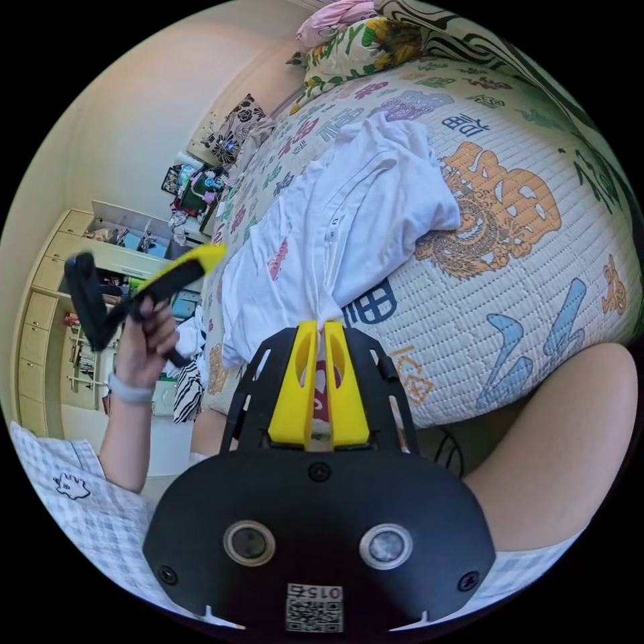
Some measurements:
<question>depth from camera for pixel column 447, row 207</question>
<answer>14.6 cm.</answer>
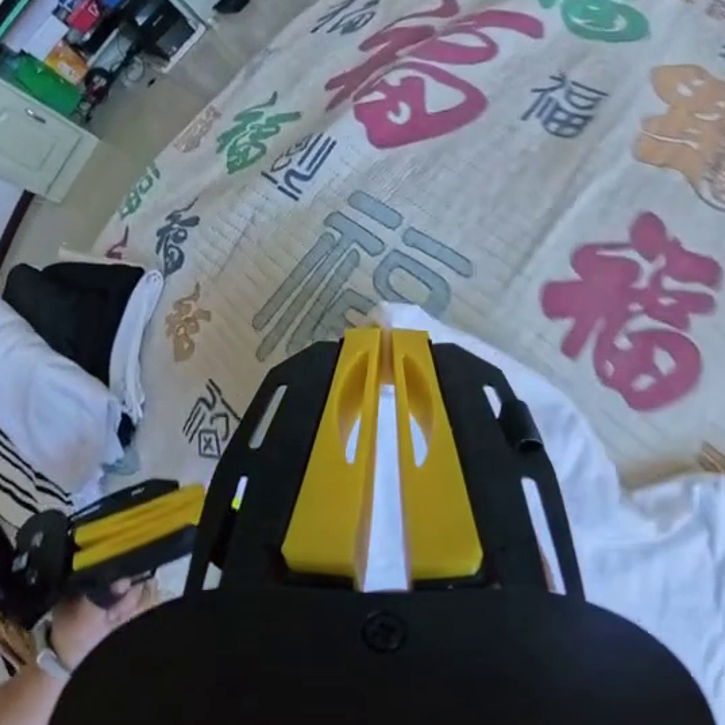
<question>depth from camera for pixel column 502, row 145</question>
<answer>28.2 cm.</answer>
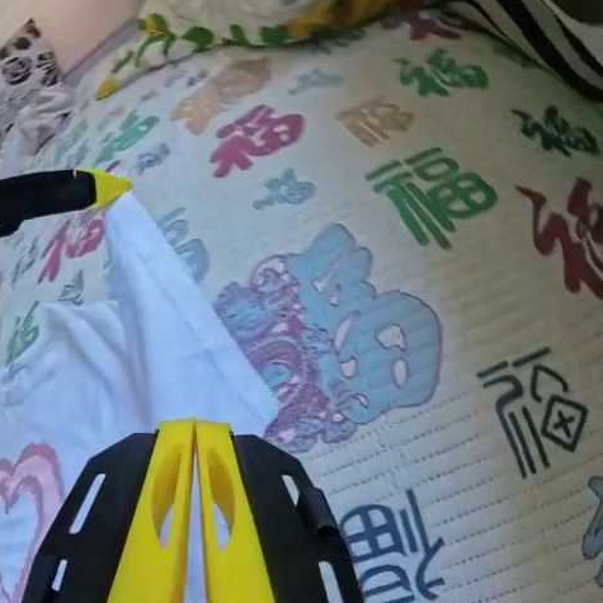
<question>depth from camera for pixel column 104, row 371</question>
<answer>35.7 cm.</answer>
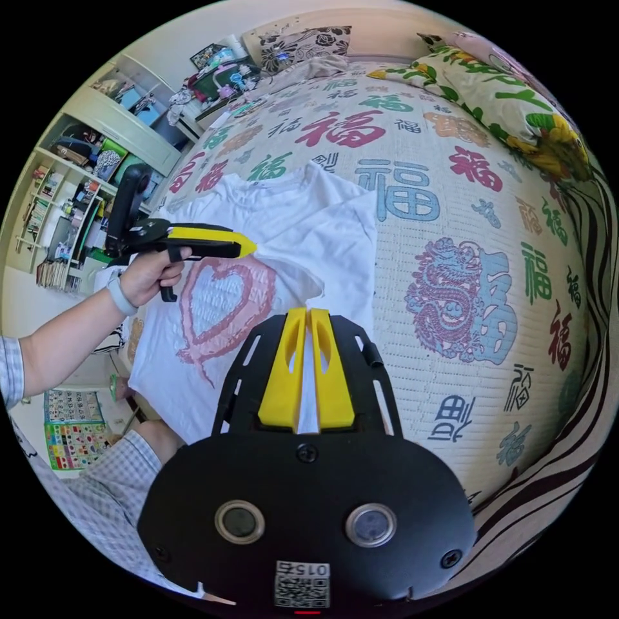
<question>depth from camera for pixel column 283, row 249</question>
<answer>29.1 cm.</answer>
